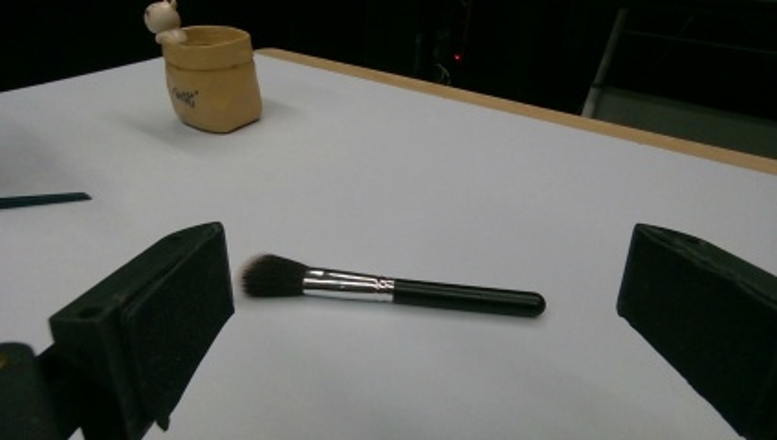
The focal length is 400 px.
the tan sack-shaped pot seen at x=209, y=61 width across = 8 cm
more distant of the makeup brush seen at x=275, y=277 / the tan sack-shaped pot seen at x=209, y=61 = the tan sack-shaped pot
